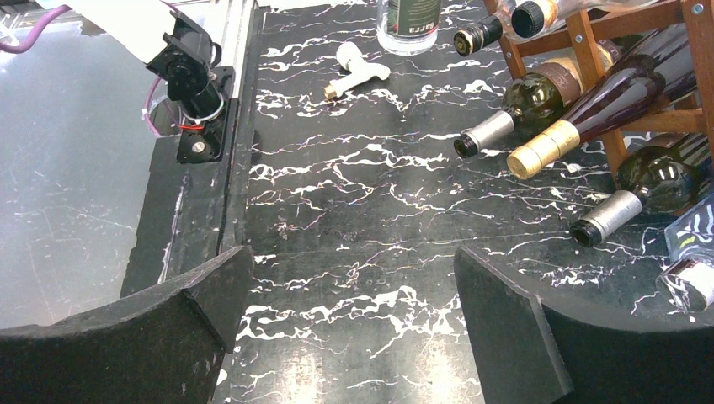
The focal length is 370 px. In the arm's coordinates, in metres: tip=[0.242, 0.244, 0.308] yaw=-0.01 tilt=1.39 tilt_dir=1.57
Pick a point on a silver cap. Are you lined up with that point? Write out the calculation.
Silver cap: at (685, 281)
Spot straight below the gripper: (372, 352)
Gap right in the image: about 0.235 m
Gap up in the image: about 0.020 m
Image right, in the arm's axes = (cos(yaw), sin(yaw)) = (cos(-0.01), sin(-0.01)) = (1.000, -0.010)
Image up, in the arm's axes = (-sin(yaw), cos(yaw)) = (0.010, 1.000)
Move = gap right * image right + gap up * image up = 0.235 * (1.000, -0.010) + 0.020 * (0.010, 1.000) = (0.235, 0.018) m
Target = tip + move = (0.242, 0.244) + (0.235, 0.018) = (0.477, 0.262) m
Distance to move = sqrt(0.235^2 + 0.018^2) = 0.236 m
Lined up (within 0.02 m)? 0.236 >= 0.02, so no
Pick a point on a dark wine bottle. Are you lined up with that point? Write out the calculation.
Dark wine bottle: at (663, 178)
Spot straight below the gripper: (372, 352)
Gap right in the image: about 0.301 m
Gap up in the image: about 0.140 m
Image right, in the arm's axes = (cos(yaw), sin(yaw)) = (cos(-0.01), sin(-0.01)) = (1.000, -0.010)
Image up, in the arm's axes = (-sin(yaw), cos(yaw)) = (0.010, 1.000)
Move = gap right * image right + gap up * image up = 0.301 * (1.000, -0.010) + 0.140 * (0.010, 1.000) = (0.302, 0.137) m
Target = tip + move = (0.242, 0.244) + (0.302, 0.137) = (0.544, 0.381) m
Distance to move = sqrt(0.302^2 + 0.137^2) = 0.332 m
Lined up (within 0.02 m)? 0.332 >= 0.02, so no
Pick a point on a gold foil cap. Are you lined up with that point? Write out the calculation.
Gold foil cap: at (558, 139)
Spot straight below the gripper: (372, 352)
Gap right in the image: about 0.181 m
Gap up in the image: about 0.157 m
Image right, in the arm's axes = (cos(yaw), sin(yaw)) = (cos(-0.01), sin(-0.01)) = (1.000, -0.010)
Image up, in the arm's axes = (-sin(yaw), cos(yaw)) = (0.010, 1.000)
Move = gap right * image right + gap up * image up = 0.181 * (1.000, -0.010) + 0.157 * (0.010, 1.000) = (0.183, 0.155) m
Target = tip + move = (0.242, 0.244) + (0.183, 0.155) = (0.425, 0.399) m
Distance to move = sqrt(0.183^2 + 0.155^2) = 0.240 m
Lined up (within 0.02 m)? 0.240 >= 0.02, so no
